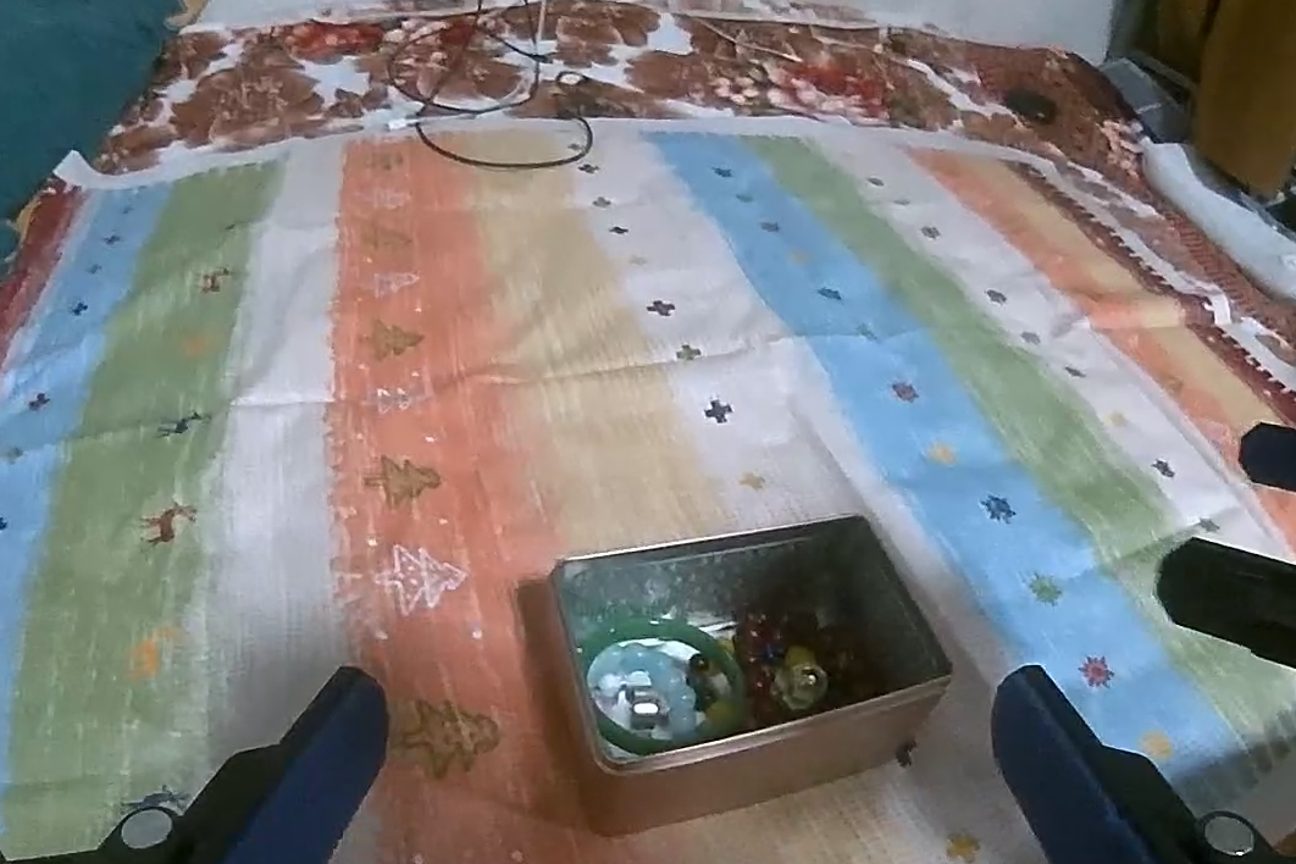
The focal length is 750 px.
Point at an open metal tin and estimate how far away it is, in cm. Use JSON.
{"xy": [774, 781], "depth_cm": 27.4}
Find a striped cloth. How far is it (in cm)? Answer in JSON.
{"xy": [554, 348], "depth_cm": 48.0}
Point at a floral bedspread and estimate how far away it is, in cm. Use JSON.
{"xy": [798, 67], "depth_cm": 95.0}
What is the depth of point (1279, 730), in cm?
32.6
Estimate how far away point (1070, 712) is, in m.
0.09
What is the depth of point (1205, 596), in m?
0.12
